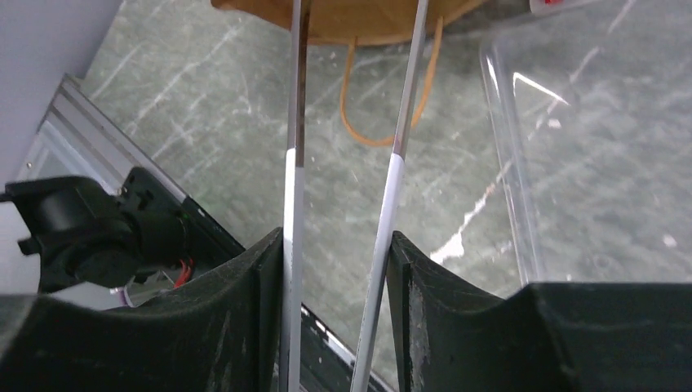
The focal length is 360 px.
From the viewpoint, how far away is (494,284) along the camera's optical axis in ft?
0.927

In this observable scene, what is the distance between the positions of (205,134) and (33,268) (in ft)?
0.660

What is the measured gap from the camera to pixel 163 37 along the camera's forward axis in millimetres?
425

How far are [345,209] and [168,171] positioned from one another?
8.88 inches

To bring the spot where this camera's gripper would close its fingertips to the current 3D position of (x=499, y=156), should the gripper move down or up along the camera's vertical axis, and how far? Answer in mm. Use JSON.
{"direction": "up", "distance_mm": 49}

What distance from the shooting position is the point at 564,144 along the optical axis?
0.271 metres

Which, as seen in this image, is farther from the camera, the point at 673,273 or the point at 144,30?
the point at 144,30

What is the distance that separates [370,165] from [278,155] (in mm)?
99

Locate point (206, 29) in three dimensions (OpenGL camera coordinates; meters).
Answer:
(-0.166, 0.188, -0.402)

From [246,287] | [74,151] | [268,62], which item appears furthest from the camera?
[74,151]

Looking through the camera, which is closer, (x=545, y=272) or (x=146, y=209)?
(x=545, y=272)

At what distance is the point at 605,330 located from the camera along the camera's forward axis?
0.103ft

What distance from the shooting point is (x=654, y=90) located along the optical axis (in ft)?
0.829

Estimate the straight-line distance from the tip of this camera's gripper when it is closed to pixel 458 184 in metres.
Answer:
0.177

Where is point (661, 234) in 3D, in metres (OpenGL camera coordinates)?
(0.217, -0.028, -0.246)

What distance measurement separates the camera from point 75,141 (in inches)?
18.28

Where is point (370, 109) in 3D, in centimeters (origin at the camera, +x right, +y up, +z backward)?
(1.6, 7.8, -32.8)

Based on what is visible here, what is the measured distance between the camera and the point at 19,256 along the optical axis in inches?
9.06

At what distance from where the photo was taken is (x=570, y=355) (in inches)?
1.24

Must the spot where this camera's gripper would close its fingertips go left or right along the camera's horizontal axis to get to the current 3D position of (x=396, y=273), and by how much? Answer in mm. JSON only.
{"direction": "right", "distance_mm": 20}

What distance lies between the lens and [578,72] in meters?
0.270

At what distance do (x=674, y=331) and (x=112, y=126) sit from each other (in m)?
0.542

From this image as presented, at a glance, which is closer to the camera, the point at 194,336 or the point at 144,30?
the point at 194,336

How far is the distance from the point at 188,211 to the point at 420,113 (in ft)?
0.889

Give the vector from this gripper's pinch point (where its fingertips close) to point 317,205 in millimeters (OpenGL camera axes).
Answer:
(-28, 8, -192)

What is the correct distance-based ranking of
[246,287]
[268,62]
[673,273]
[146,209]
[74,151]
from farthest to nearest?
1. [74,151]
2. [146,209]
3. [268,62]
4. [673,273]
5. [246,287]

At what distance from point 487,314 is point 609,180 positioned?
0.279m
